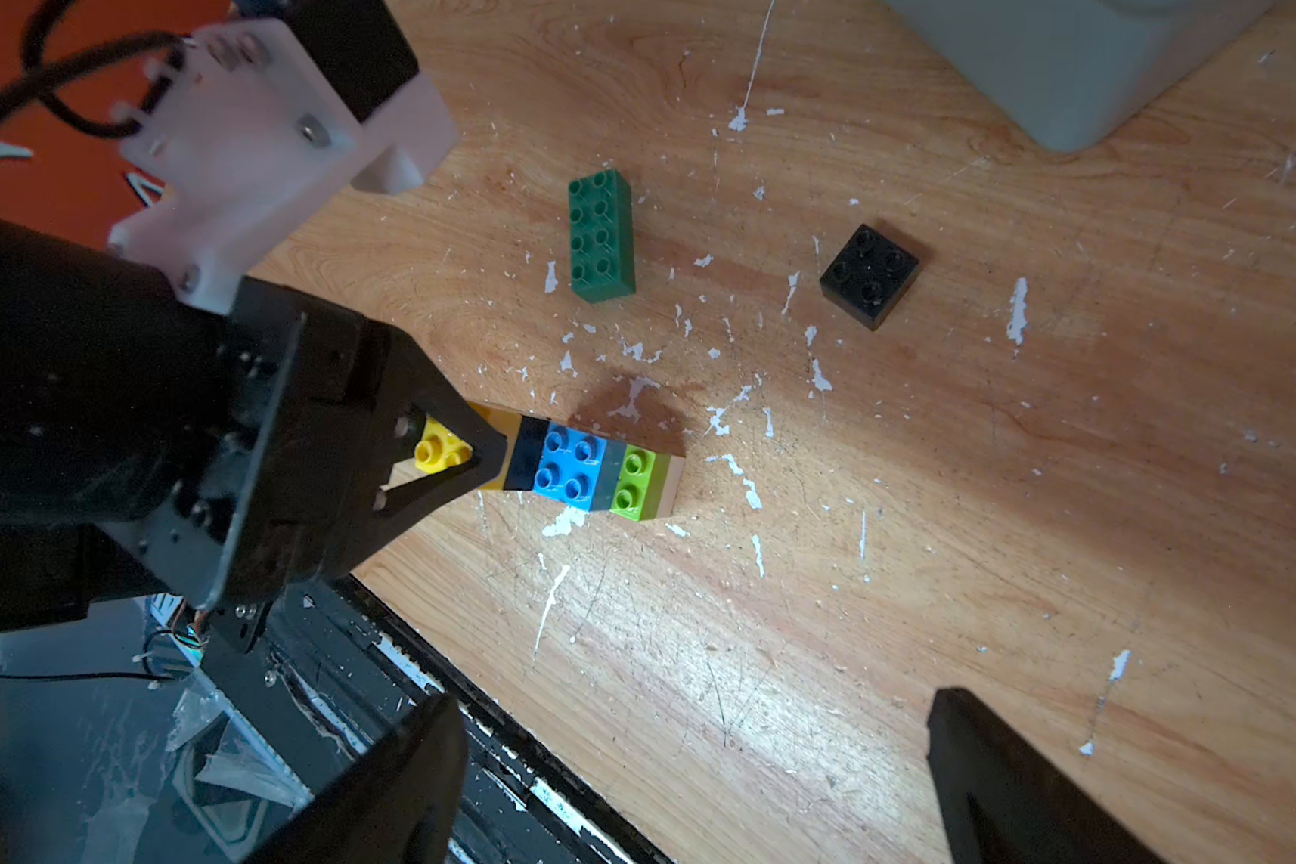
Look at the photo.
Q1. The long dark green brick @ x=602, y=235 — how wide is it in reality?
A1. 35 mm

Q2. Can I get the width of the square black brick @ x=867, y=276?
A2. 34 mm

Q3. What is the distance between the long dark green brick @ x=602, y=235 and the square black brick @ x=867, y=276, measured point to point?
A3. 146 mm

